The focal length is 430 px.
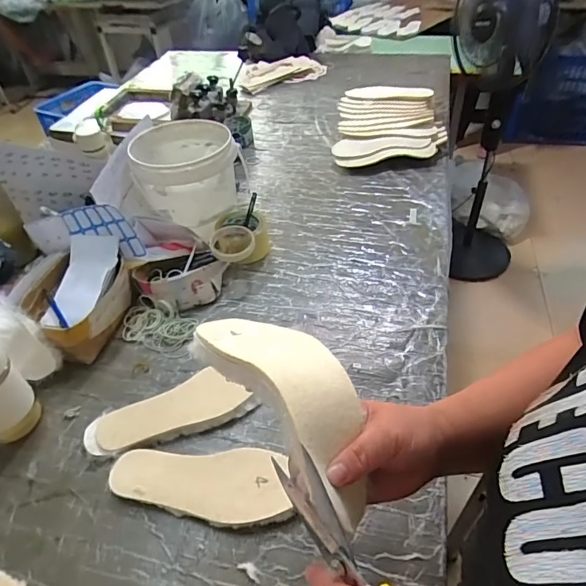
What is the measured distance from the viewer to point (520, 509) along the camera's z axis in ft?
0.814

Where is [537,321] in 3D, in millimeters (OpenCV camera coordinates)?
(965, 114, 1712)

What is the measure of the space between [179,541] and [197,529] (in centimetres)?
2.3

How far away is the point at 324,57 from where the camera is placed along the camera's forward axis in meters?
1.707

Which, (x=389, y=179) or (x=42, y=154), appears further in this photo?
(x=389, y=179)

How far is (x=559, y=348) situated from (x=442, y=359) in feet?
0.960

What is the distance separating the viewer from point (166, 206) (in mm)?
859

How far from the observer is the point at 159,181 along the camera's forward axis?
2.669ft

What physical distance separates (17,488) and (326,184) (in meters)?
0.871

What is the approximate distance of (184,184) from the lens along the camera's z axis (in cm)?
82.4

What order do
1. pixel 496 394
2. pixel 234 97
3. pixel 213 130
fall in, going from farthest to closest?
pixel 234 97
pixel 213 130
pixel 496 394

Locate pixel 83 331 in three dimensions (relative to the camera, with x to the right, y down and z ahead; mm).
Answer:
(-335, 62, 695)

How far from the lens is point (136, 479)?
0.551 metres

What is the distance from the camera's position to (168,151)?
96.4 centimetres

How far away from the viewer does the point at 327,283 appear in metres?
0.826

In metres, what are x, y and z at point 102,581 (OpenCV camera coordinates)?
(-0.215, 0.326, 0.490)

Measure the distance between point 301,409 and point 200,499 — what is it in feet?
1.006

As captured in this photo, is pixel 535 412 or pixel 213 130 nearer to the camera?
pixel 535 412

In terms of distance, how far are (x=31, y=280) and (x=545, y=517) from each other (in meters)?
0.768

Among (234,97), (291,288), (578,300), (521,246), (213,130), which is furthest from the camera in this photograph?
(521,246)

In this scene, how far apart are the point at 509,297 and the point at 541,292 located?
138 millimetres

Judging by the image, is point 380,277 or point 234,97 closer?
point 380,277

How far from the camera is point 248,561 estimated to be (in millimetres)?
494
